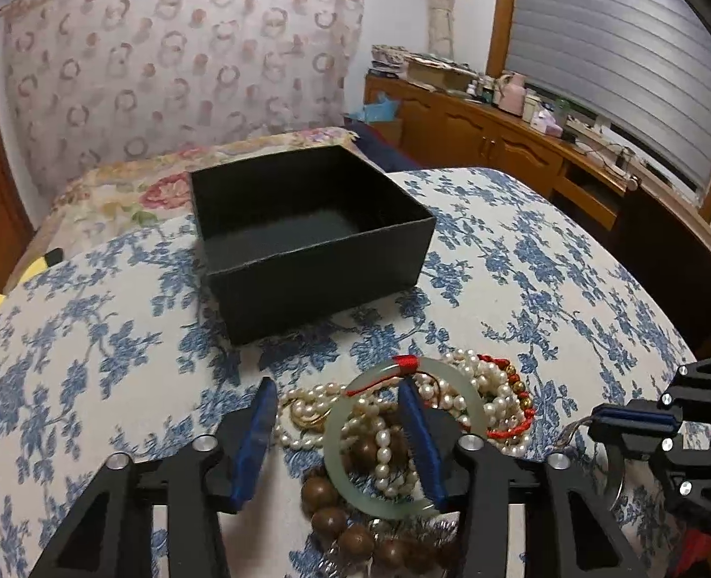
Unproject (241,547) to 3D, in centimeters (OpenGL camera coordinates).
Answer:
(-4.7, -11.0, -9.0)

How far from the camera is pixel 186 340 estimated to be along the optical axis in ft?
0.532

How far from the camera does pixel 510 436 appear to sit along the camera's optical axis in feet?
0.390

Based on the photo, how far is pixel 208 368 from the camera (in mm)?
151

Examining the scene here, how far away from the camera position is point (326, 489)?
104 mm

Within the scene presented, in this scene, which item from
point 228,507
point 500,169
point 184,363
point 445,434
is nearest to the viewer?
point 228,507

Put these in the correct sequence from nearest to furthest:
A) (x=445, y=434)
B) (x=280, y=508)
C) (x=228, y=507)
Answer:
1. (x=228, y=507)
2. (x=445, y=434)
3. (x=280, y=508)

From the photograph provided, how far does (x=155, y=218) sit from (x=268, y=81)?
1.404m

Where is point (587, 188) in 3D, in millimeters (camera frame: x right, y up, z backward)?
(968, 431, -964)

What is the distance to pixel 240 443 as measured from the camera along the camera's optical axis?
0.246ft

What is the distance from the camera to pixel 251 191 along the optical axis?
22.7 centimetres

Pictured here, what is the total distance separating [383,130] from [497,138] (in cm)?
72.2

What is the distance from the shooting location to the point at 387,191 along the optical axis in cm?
20.4

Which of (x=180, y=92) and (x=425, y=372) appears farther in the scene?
(x=180, y=92)

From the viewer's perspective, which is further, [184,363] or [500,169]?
[500,169]

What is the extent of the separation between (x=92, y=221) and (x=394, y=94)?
5.918 feet

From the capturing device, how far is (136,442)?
113 mm

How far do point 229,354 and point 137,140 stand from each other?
1.982 m

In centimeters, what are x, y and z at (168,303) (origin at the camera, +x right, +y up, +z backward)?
(-12.4, -0.8, -17.9)

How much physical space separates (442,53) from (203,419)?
2.268m

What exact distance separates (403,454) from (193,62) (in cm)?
205.3

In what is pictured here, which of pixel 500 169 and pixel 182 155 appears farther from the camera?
pixel 500 169

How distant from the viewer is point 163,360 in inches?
5.90
